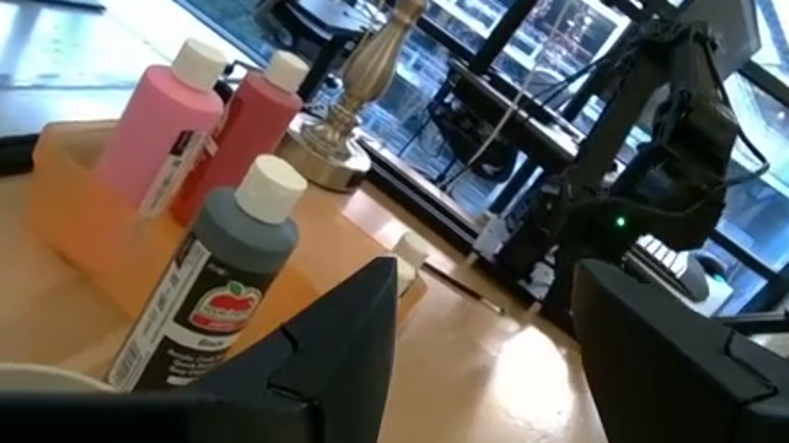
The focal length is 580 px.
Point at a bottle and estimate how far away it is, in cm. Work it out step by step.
Position in the image: (242, 238)
Opposite edges: (172, 258), (256, 307)
Size in the image = sqrt((256 - 172)**2 + (307 - 258)**2) = 97 px
Physical size ~ 4.6 cm
Depth = focal length * physical size / size in the image = 580 * 4.6 / 97 = 27.5 cm
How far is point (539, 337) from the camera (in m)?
0.72
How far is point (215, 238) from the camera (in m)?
0.26
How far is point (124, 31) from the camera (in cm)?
300.8
